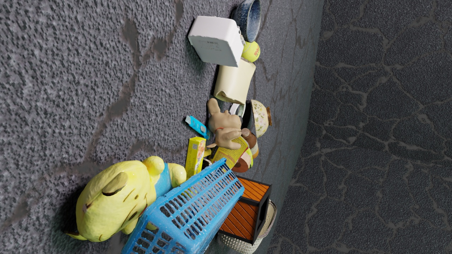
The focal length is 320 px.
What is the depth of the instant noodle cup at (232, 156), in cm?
93.3
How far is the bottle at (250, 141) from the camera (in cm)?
116.7
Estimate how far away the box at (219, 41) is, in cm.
69.3
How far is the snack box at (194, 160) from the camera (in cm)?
80.5
